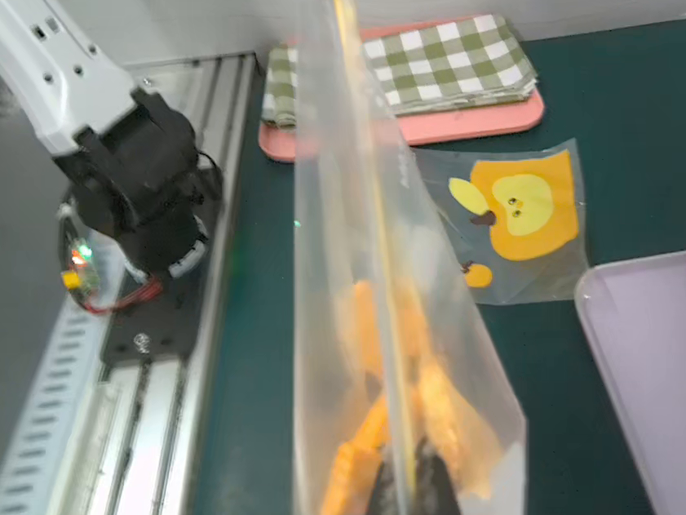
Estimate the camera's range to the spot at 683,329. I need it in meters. Approximately 0.408 meters.
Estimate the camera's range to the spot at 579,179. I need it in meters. Approximately 0.515 meters.
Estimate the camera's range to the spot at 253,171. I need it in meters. Approximately 0.584 meters.
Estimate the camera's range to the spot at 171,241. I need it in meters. Approximately 0.466 meters.
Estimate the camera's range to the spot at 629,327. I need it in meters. Approximately 0.414 meters.
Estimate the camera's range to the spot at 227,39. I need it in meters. Approximately 0.714 meters.
